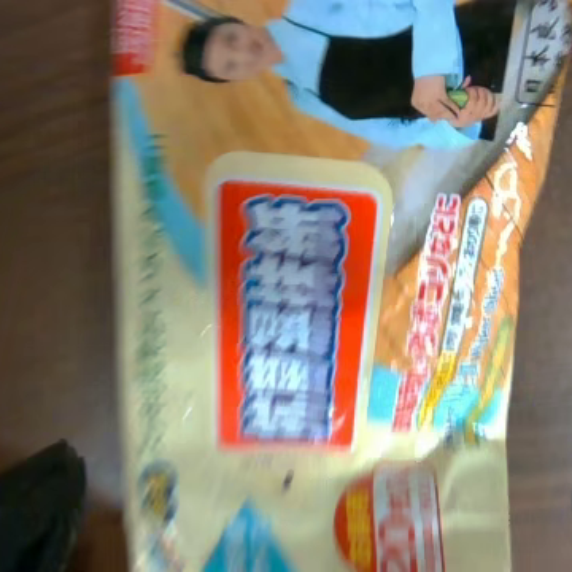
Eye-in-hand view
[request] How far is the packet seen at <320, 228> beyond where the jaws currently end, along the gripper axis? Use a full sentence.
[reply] Looking down the gripper's axis, the fingertips are behind the packet seen at <320, 228> by 6.6 cm.
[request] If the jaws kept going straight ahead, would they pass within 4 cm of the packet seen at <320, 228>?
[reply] Yes
